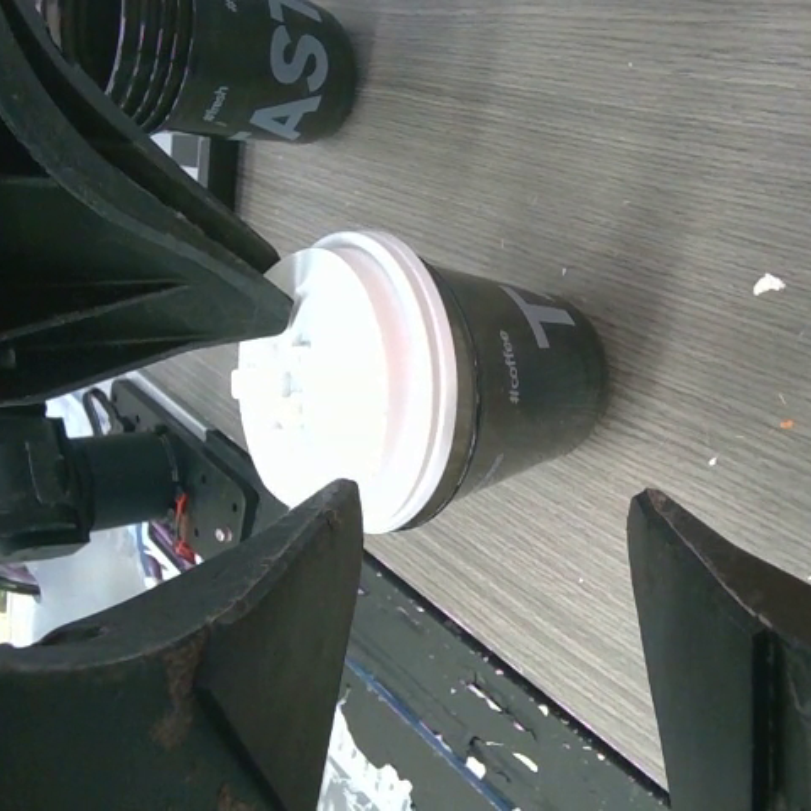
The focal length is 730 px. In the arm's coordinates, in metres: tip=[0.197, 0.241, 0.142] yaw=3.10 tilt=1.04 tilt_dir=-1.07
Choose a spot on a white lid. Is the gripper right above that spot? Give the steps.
White lid: pixel (345, 384)
Where the gripper would land: (749, 455)
Gap right in the picture ≈ -0.066 m
Gap up in the picture ≈ 0.024 m
Picture right, in the arm's axes = (cos(yaw), sin(yaw)) = (cos(3.10), sin(3.10)) = (-0.999, 0.042)
Picture up, in the arm's axes = (-sin(yaw), cos(yaw)) = (-0.042, -0.999)
Move = gap right * picture right + gap up * picture up = -0.066 * (-0.999, 0.042) + 0.024 * (-0.042, -0.999) = (0.065, -0.027) m
Goal = tip + move = (0.197, 0.241) + (0.065, -0.027) = (0.262, 0.214) m
Distance to move = sqrt(0.065^2 + (-0.027)^2) = 0.070 m
Lined up (within 0.02 m)? 0.070 >= 0.02, so no
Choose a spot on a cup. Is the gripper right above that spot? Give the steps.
Cup: pixel (424, 387)
Where the gripper would land: (749, 455)
Gap right in the picture ≈ -0.042 m
Gap up in the picture ≈ 0.023 m
Picture right, in the arm's axes = (cos(yaw), sin(yaw)) = (cos(3.10), sin(3.10)) = (-0.999, 0.042)
Picture up, in the arm's axes = (-sin(yaw), cos(yaw)) = (-0.042, -0.999)
Move = gap right * picture right + gap up * picture up = -0.042 * (-0.999, 0.042) + 0.023 * (-0.042, -0.999) = (0.041, -0.025) m
Goal = tip + move = (0.197, 0.241) + (0.041, -0.025) = (0.238, 0.216) m
Distance to move = sqrt(0.041^2 + (-0.025)^2) = 0.048 m
Lined up (within 0.02 m)? 0.048 >= 0.02, so no
